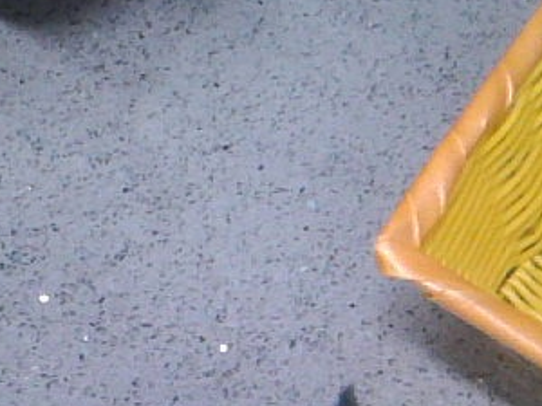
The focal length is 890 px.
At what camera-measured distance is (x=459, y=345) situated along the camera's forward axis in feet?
1.093

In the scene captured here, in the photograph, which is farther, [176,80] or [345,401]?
[176,80]

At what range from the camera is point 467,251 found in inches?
12.05

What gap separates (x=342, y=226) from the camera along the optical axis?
0.359 m

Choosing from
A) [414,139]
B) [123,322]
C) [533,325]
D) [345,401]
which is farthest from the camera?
[414,139]

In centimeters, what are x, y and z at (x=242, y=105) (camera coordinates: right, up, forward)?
(-1.2, 4.2, 39.0)

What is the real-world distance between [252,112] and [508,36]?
118mm

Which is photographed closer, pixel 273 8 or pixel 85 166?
pixel 85 166

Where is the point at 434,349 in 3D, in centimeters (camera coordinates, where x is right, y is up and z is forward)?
(5.9, -5.4, 33.2)

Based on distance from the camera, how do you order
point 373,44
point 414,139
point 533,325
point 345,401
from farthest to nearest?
point 373,44, point 414,139, point 533,325, point 345,401

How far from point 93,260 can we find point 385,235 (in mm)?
127

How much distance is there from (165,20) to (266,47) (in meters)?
0.050

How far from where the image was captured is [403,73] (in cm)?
40.1

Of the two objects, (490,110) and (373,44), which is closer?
(490,110)

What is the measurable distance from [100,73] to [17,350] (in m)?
0.136

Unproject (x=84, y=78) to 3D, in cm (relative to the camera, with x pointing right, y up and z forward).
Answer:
(-8.4, 5.6, 39.7)

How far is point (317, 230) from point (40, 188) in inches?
4.56

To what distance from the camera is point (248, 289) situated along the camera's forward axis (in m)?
0.343

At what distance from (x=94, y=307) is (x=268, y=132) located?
0.107 m

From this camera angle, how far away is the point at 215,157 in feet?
1.231

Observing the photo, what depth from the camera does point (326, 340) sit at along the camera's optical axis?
0.333 meters

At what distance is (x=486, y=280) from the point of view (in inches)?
12.68

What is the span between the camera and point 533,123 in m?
0.327
